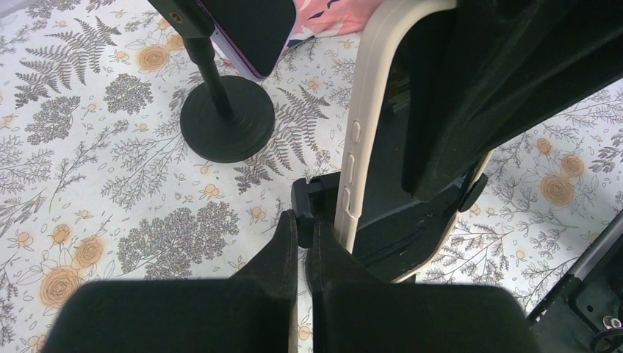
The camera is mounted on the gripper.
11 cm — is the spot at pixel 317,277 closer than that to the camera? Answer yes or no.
Yes
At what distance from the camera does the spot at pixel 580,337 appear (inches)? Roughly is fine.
Around 13 in
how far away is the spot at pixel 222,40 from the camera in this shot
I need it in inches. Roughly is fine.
Around 8 in
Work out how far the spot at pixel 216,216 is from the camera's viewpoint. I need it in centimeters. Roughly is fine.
Around 35 cm
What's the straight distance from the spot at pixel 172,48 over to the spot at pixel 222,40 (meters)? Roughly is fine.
Around 0.27 m
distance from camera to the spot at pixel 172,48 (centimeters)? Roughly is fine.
Around 42 cm
